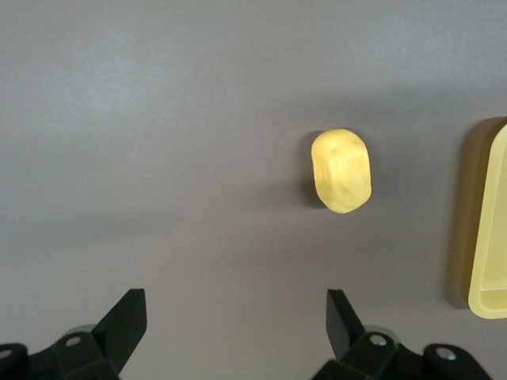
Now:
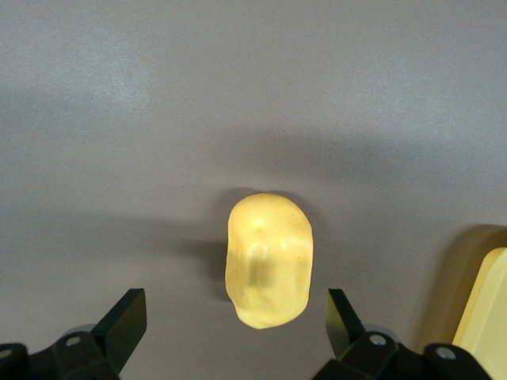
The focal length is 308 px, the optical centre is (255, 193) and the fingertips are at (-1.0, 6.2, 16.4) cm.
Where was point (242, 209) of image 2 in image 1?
[319, 141]
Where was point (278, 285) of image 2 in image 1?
[351, 180]
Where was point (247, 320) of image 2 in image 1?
[336, 207]
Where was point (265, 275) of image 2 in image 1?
[343, 176]
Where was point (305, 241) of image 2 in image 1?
[362, 150]
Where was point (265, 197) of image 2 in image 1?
[332, 131]
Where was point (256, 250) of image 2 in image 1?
[334, 162]
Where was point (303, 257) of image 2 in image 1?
[363, 160]
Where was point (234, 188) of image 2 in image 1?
[309, 133]
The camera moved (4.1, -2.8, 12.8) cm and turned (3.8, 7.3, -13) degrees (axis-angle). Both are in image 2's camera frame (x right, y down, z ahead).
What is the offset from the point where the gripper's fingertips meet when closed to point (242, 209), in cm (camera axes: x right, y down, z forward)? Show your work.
Same point in image 1: (319, 141)
Lens distortion: small
Without the rotation = (319, 141) rotated by (-3.8, -7.3, 13) degrees = (286, 173)
Parallax in x = 286 - 242 = 44 px
Pixels from centre = 286 - 255 = 31 px
Depth = (focal length * move right - pixels from centre * move ahead) / parallax = (308 * 4.1 - 31 * 12.8) / 44 = (1262.8 - 396.8) / 44 = 866 / 44 = 19.7 cm
Right of the camera = (x - centre x) * depth / focal length = (242 - 255) * 19.7 / 308 = -0.8 cm
Down from the camera = (y - centre y) * depth / focal length = (209 - 193) * 19.7 / 308 = 1.0 cm
Offset = (right, down, depth) - fingertips = (-0.8, 1.0, 19.7) - (-1.0, 6.2, 16.4) = (0.2, -5.2, 3.3) cm
Between the fingers? no
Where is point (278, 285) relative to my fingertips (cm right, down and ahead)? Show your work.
Same point in image 1: (351, 180)
Lens distortion: small
Without the rotation = (351, 180) rotated by (-3.8, -7.3, 13) degrees = (308, 217)
Parallax in y = 217 - 285 = -68 px
Pixels from centre = 217 - 193 = 24 px
Depth = (focal length * move down - pixels from centre * move ahead) / parallax = (308 * (-2.8) - 24 * 12.8) / (-68) = (-862.4 - 307.2) / (-68) = -1169.6 / (-68) = 17.2 cm
Right of the camera = (x - centre x) * depth / focal length = (278 - 255) * 17.2 / 308 = 1.3 cm
Down from the camera = (y - centre y) * depth / focal length = (285 - 193) * 17.2 / 308 = 5.1 cm
Offset = (right, down, depth) - fingertips = (1.3, 5.1, 17.2) - (-1.0, 6.2, 16.4) = (2.3, -1.1, 0.8) cm
Between the fingers? maybe
